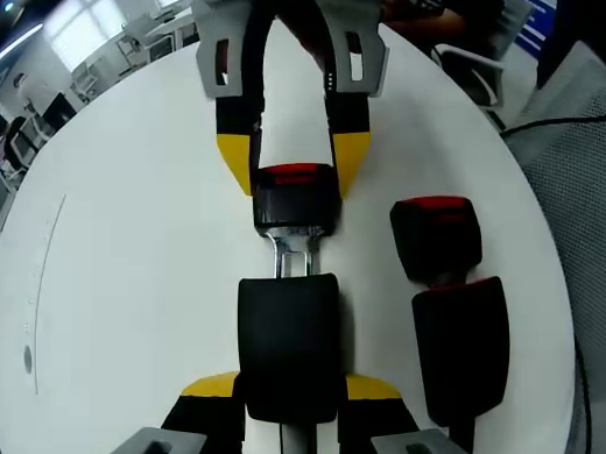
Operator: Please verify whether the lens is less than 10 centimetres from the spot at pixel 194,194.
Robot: No.
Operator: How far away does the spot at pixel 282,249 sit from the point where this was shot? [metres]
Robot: 0.146 metres.
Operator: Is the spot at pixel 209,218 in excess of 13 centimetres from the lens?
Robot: Yes.
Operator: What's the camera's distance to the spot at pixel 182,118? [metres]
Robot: 0.233 metres.
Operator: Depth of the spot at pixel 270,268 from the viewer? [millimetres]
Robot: 146 millimetres.
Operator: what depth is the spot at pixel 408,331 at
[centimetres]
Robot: 12.1 centimetres.
